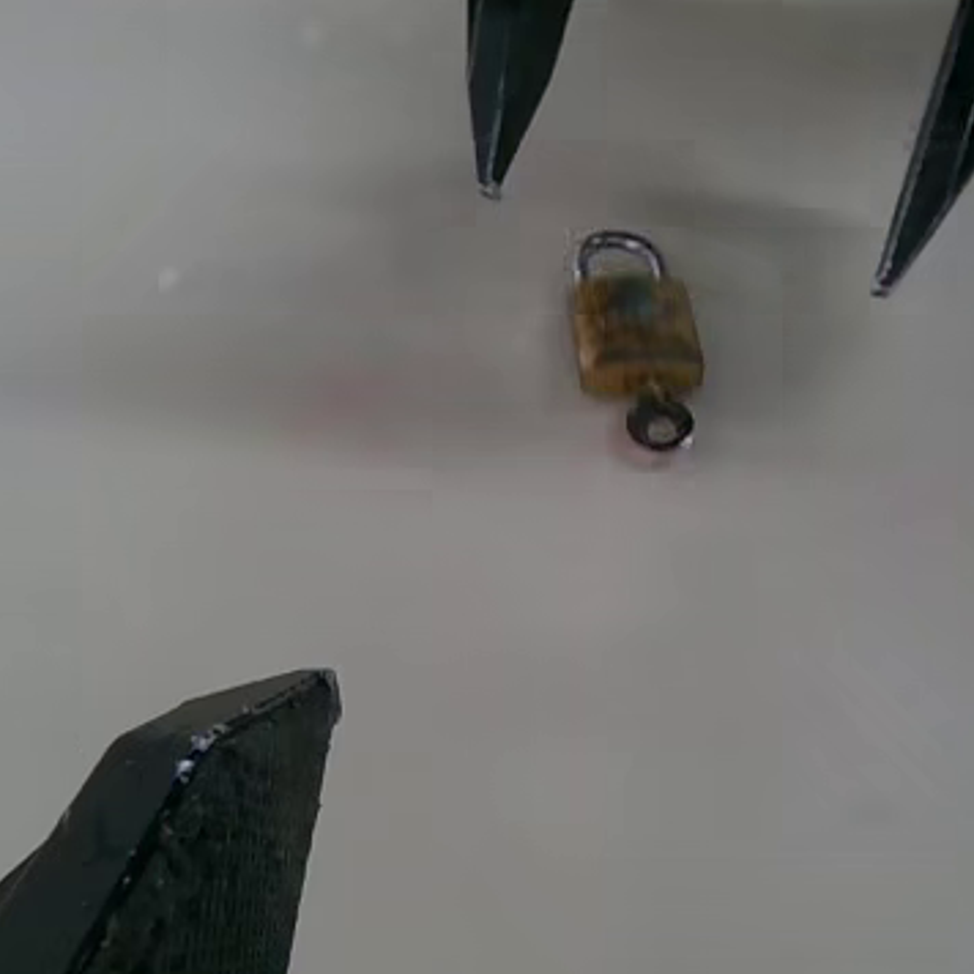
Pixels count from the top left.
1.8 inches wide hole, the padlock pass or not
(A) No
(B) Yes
(B)
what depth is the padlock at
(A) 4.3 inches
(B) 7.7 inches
(B)
